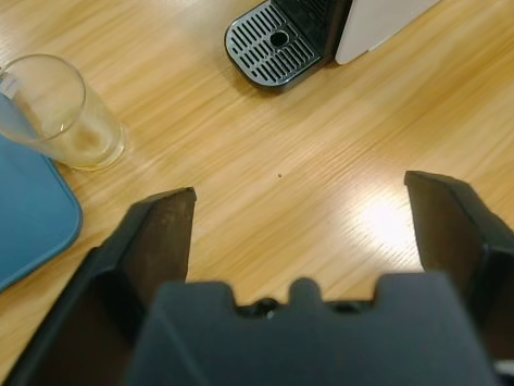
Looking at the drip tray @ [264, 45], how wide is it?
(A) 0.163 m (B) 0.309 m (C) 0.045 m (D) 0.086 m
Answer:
(D)
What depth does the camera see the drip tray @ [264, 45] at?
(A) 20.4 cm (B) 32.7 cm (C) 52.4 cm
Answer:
(B)
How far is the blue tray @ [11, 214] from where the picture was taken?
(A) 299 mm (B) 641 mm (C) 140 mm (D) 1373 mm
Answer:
(A)
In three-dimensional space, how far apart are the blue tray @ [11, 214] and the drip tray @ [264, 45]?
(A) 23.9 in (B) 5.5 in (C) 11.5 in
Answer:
(C)
